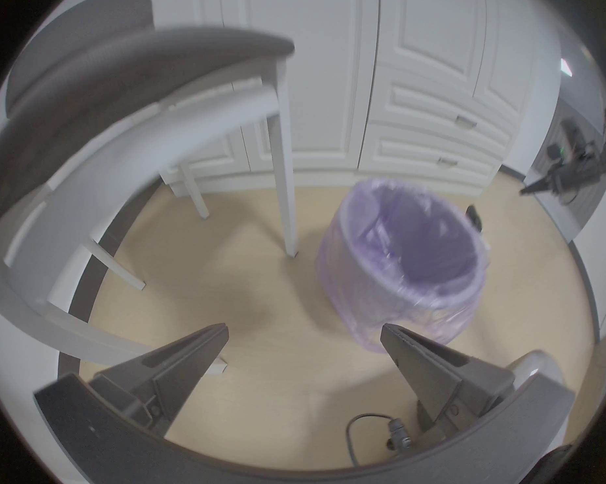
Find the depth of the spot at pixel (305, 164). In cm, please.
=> around 58 cm
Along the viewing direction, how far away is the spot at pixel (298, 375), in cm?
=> around 29 cm
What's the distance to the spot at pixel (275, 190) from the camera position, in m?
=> around 0.66 m
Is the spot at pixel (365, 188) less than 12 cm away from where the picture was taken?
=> no
